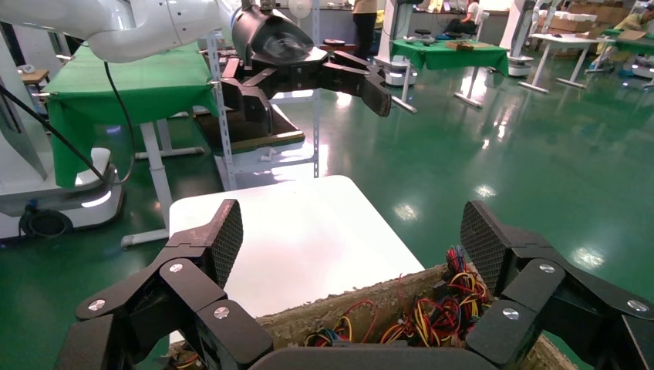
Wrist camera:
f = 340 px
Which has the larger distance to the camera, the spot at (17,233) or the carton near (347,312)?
The spot at (17,233), I'd say.
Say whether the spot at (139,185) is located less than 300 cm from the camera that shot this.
yes
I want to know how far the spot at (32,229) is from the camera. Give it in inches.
Around 64.3 in.
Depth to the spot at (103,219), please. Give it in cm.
Roughly 175.6 cm from the viewpoint.
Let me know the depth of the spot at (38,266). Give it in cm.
The depth is 155.5 cm.
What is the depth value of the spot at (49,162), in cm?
166.5 cm, roughly.
